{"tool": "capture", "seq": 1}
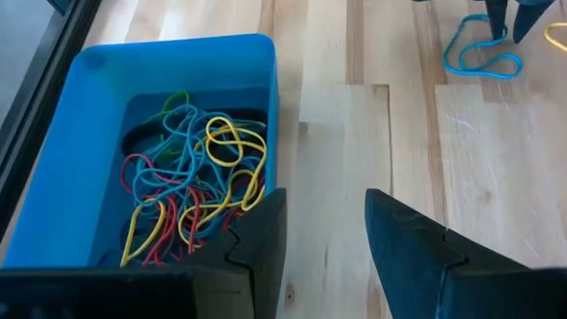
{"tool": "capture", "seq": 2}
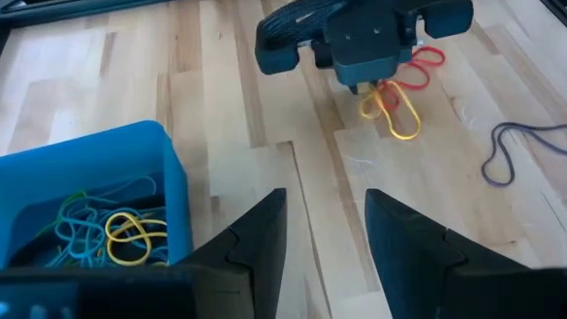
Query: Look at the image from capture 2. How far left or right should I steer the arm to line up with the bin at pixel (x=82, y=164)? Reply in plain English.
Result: Just about 20.7 centimetres left.
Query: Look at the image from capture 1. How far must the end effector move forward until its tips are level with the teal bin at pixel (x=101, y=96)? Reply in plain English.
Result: That'd be 20.9 centimetres.
